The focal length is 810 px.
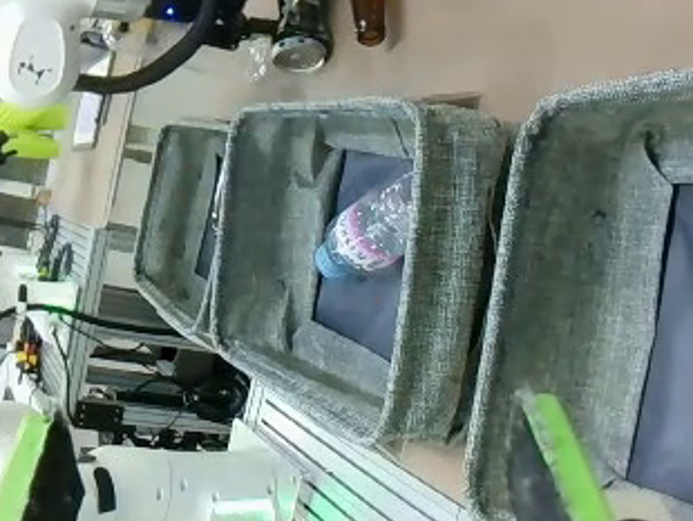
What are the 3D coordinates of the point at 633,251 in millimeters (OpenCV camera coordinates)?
(158, -3, 426)

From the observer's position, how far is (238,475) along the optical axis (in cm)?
104.6

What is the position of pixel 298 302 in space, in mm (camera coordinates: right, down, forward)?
(-44, 40, 750)

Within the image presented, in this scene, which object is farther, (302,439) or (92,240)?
(92,240)

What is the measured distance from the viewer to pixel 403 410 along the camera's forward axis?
0.50 metres

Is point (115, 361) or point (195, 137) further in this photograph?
point (115, 361)

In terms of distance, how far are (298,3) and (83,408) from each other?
188.9 cm

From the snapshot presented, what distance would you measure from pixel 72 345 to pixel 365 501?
5.495ft

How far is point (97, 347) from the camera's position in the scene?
8.620ft

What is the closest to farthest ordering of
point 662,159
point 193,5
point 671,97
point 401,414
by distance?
point 671,97
point 662,159
point 401,414
point 193,5

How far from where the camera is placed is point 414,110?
48.0 cm

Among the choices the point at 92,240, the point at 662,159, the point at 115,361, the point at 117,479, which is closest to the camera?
the point at 662,159

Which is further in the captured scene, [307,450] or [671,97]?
[307,450]

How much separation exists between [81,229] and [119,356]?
1.632 ft

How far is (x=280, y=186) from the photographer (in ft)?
2.46

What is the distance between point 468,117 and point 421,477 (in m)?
0.26

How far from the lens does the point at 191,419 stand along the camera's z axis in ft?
8.23

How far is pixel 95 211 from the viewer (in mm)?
2347

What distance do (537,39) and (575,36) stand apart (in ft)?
0.12

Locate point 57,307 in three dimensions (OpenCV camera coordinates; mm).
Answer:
(-848, 145, 2278)

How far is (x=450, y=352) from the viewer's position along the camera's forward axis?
50.1 cm

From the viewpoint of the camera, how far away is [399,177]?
2.157 ft

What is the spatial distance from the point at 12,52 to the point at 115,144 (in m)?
1.70
